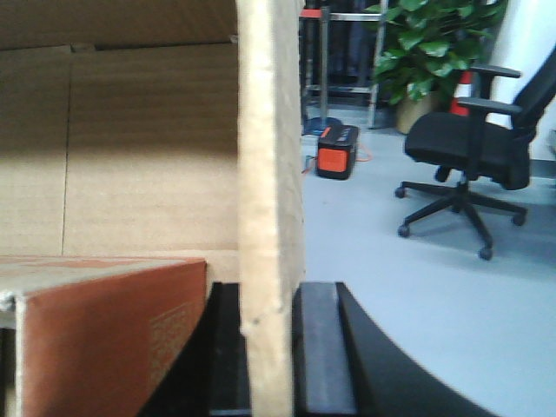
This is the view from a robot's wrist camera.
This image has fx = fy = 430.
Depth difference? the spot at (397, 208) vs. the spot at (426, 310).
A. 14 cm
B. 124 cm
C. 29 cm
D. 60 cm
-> D
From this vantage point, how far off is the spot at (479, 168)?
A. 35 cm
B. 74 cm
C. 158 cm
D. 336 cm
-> C
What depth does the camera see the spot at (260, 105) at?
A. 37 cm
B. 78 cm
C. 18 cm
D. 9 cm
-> D
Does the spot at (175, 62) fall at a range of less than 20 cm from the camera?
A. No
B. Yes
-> A
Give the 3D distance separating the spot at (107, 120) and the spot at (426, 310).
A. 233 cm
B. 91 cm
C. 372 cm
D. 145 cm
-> D
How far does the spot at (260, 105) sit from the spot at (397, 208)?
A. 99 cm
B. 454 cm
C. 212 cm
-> C
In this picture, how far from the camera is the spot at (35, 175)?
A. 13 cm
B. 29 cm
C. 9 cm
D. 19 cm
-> B
